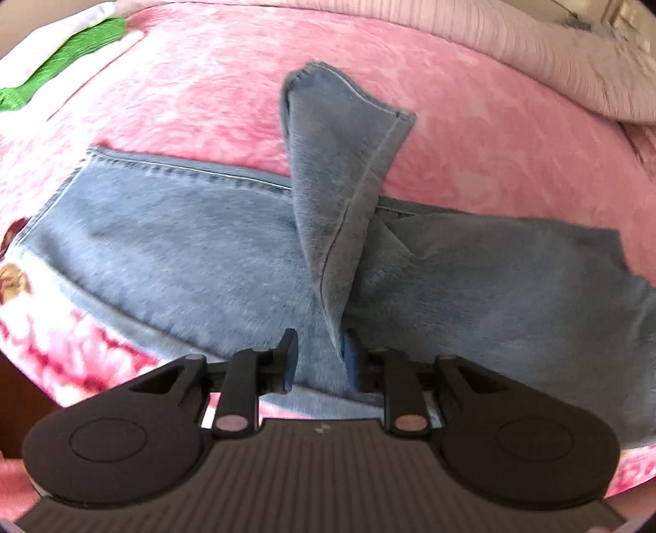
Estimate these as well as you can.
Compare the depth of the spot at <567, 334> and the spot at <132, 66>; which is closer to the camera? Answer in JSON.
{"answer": "spot at <567, 334>"}
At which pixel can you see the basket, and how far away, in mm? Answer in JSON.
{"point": null, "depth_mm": null}
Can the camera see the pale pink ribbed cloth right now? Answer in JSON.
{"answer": true}
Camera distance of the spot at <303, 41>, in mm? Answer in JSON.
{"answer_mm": 415}
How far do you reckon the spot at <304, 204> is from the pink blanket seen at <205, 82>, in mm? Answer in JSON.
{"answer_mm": 278}
